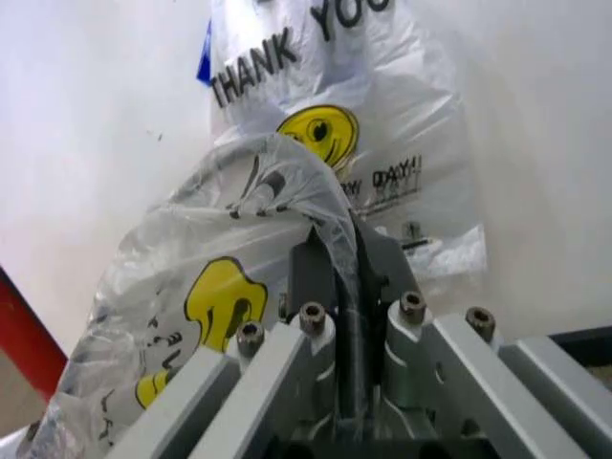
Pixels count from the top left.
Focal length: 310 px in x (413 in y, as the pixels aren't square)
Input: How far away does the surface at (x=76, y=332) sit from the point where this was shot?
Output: 71.7cm.
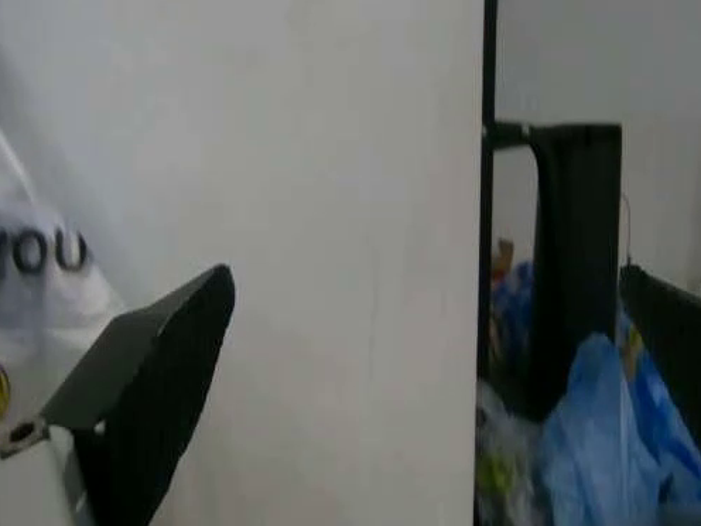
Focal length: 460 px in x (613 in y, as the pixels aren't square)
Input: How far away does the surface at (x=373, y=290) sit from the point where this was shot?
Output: 49.7cm.
